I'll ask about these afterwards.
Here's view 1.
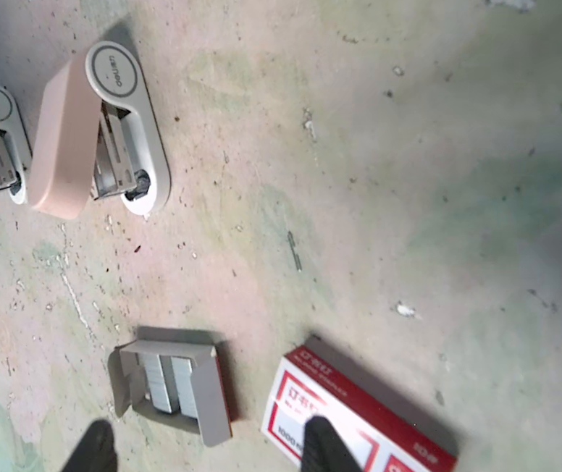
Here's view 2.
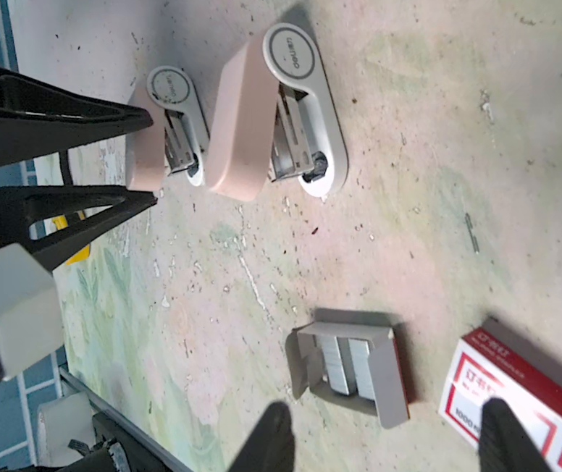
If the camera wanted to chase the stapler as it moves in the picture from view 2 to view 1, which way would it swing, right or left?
left
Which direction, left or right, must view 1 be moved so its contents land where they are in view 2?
right
